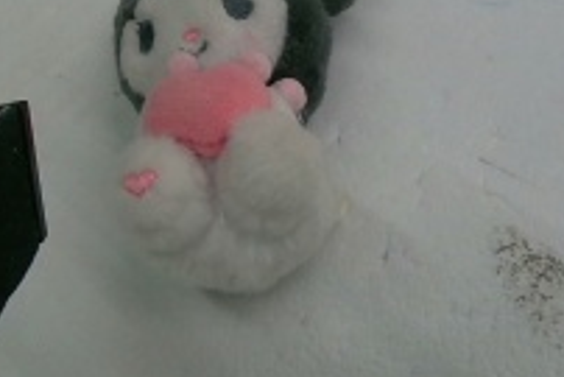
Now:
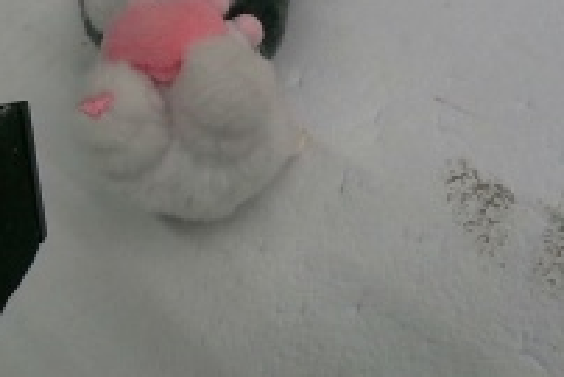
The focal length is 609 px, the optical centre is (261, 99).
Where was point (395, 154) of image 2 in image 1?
[440, 221]
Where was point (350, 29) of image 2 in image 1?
[389, 83]
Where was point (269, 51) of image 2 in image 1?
[309, 112]
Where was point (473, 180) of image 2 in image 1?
[523, 250]
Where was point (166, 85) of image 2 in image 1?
[210, 160]
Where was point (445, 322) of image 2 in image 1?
out of view
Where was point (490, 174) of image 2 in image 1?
[540, 244]
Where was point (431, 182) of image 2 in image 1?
[479, 253]
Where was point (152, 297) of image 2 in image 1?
[191, 372]
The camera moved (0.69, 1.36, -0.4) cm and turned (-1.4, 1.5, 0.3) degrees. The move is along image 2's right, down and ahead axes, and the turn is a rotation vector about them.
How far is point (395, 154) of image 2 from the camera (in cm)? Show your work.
In image 1: (440, 221)
Lens distortion: small
With the camera's turn undone = (440, 221) rotated by (1.4, -1.5, -0.3) degrees = (423, 204)
Parallax in y = 204 - 154 = 50 px
Pixels from centre = 204 - 99 = 105 px
Depth = (focal length * move down - pixels from centre * move ahead) / parallax = (609 * 1.36 - 105 * (-0.4)) / 50 = (828.24 - (-42)) / 50 = 870.24 / 50 = 17.4 cm
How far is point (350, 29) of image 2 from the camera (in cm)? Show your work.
In image 1: (389, 83)
Lens distortion: small
With the camera's turn undone = (389, 83) rotated by (1.4, -1.5, -0.3) degrees = (372, 68)
Parallax in y = 68 - 29 = 39 px
Pixels from centre = 68 - 99 = -31 px
Depth = (focal length * move down - pixels from centre * move ahead) / parallax = (609 * 1.36 - (-31) * (-0.4)) / 39 = (828.24 - 12.4) / 39 = 815.84 / 39 = 20.9 cm
